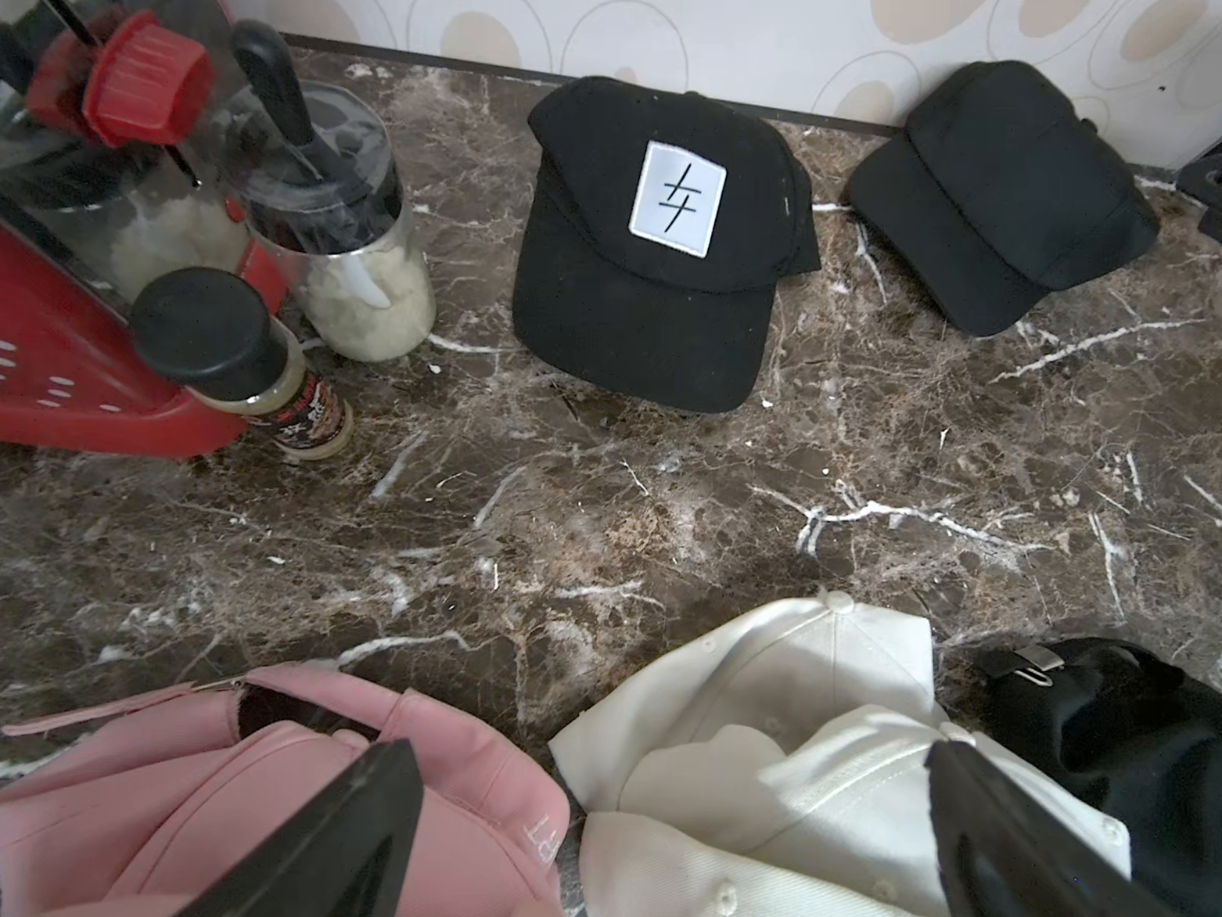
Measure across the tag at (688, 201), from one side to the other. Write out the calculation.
Actual size ≈ 4.8 cm
Edge pixels: (638, 189), (717, 209)
Apparent size = √((717 - 638)² + (209 - 189)²) = 81 px
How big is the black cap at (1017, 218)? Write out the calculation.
Actual size ≈ 19.0 cm
Edge pixels: (921, 104), (1073, 285)
Apparent size = √((1073 - 921)² + (285 - 104)²) = 236 px
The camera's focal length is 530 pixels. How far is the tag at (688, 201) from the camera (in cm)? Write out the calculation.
Depth = focal length × actual size / apparent size = 530 × 4.8 / 81 = 31.4 cm
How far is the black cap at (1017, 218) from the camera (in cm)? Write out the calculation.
Depth = focal length × actual size / apparent size = 530 × 19.0 / 236 = 42.7 cm
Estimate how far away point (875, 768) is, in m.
0.20
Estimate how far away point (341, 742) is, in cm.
20.9
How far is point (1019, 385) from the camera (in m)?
0.41
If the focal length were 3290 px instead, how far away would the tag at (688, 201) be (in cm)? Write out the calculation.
Depth = focal length × actual size / apparent size = 3290 × 4.8 / 81 = 195.0 cm
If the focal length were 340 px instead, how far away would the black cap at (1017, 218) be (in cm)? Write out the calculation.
Depth = focal length × actual size / apparent size = 340 × 19.0 / 236 = 27.4 cm
